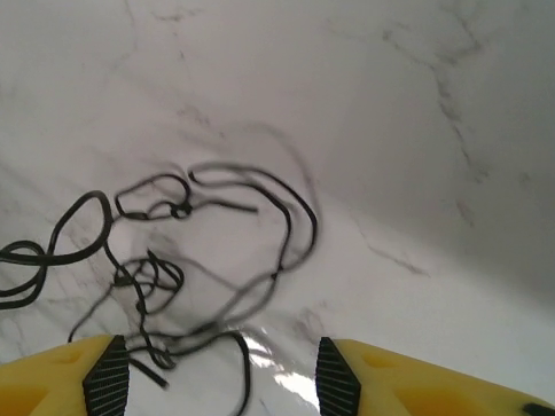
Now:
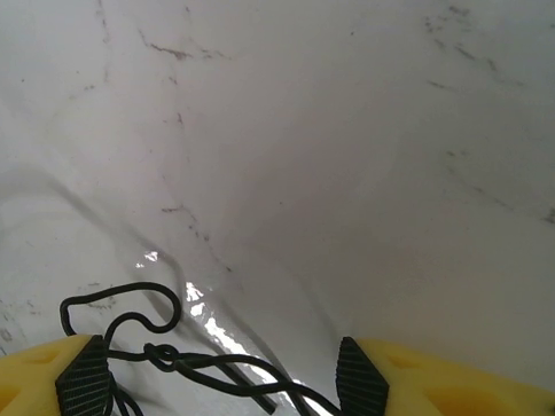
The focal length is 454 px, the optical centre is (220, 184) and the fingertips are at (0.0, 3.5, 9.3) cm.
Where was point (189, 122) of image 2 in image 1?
[189, 55]
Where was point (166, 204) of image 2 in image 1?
[180, 109]
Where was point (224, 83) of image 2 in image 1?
[204, 25]
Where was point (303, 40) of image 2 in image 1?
out of view
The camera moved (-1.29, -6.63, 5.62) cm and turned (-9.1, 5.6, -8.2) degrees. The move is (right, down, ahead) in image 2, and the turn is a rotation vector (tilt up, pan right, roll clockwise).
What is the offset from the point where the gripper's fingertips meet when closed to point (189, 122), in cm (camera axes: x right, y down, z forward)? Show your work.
Same point in image 1: (189, 55)
Lens distortion: small
Without the rotation = (189, 55) rotated by (9.1, -5.6, 8.2) degrees = (166, -36)
Shift in y = -36 − 122 = -158 px
Pixels from centre = -36 − 184 = -220 px
Depth = (focal length × move down − pixels from centre × move ahead) / shift = (454 × (-6.63) − (-220) × 5.62) / (-158) = (-3010.02 − (-1236.4)) / (-158) = -1773.62 / (-158) = 11.2 cm
Right of the camera = (x − centre x) × depth / focal length = (189 − 220) × 11.2 / 454 = -0.8 cm
Down from the camera = (y − centre y) × depth / focal length = (122 − 184) × 11.2 / 454 = -1.5 cm
From the fingertips = (right, down, depth) − fingertips = (-0.8, -1.5, 11.2) − (0.0, 3.5, 9.3) = (-0.8, -5.0, 1.9) cm
Between the fingers? no
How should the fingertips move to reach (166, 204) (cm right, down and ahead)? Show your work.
Same point in image 1: (180, 109)
Lens distortion: small
Without the rotation = (180, 109) rotated by (9.1, -5.6, 8.2) degrees = (149, 22)
Shift in y = 22 − 204 = -182 px
Pixels from centre = 22 − 184 = -162 px
Depth = (focal length × move down − pixels from centre × move ahead) / shift = (454 × (-6.63) − (-162) × 5.62) / (-182) = (-3010.02 − (-910.44)) / (-182) = -2099.58 / (-182) = 11.5 cm
Right of the camera = (x − centre x) × depth / focal length = (166 − 220) × 11.5 / 454 = -1.4 cm
Down from the camera = (y − centre y) × depth / focal length = (204 − 184) × 11.5 / 454 = 0.5 cm
From the fingertips = (right, down, depth) − fingertips = (-1.4, 0.5, 11.5) − (0.0, 3.5, 9.3) = (-1.4, -3.0, 2.2) cm
Between the fingers? no
